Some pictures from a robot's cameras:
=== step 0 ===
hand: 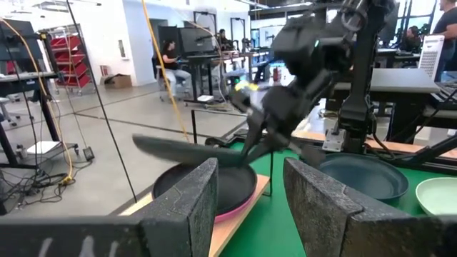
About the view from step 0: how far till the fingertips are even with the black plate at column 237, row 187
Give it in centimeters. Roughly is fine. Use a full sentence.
Along where the gripper points, the separation between its tips and the black plate at column 237, row 187 is 28 cm.
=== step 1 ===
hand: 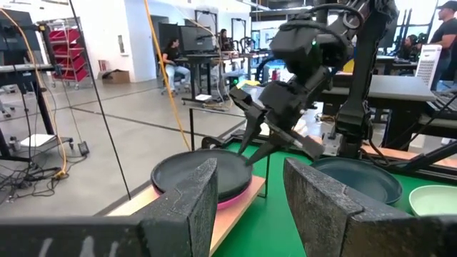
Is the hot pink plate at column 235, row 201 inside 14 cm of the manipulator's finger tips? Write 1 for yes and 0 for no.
0
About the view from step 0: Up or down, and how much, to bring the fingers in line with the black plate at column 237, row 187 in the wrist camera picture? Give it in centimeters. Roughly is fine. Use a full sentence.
The gripper's vertical error to the black plate at column 237, row 187, expressed in its own frame, is 20 cm down.
